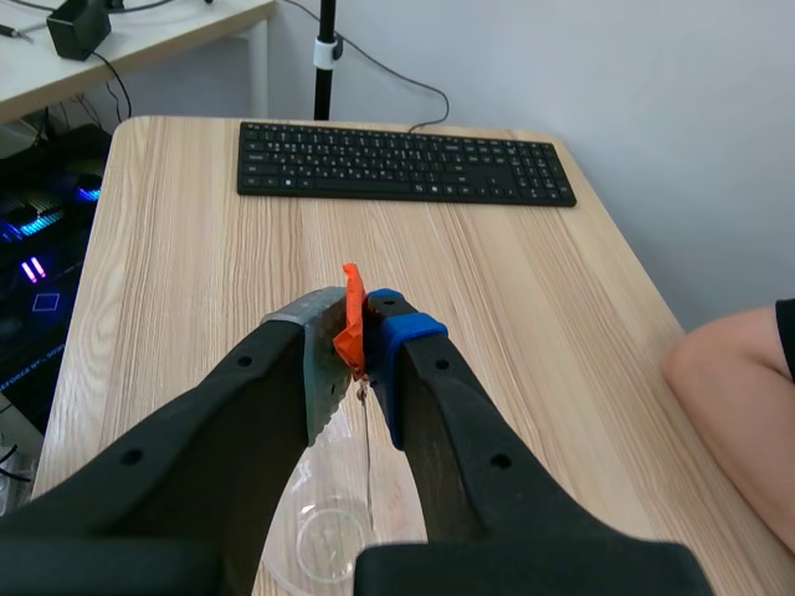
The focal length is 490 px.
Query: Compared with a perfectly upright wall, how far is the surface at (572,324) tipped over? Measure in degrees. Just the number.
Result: 90
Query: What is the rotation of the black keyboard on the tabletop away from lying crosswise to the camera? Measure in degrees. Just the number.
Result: 8
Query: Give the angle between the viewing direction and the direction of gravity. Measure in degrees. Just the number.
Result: 39
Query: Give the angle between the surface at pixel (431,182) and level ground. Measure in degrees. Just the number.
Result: 5
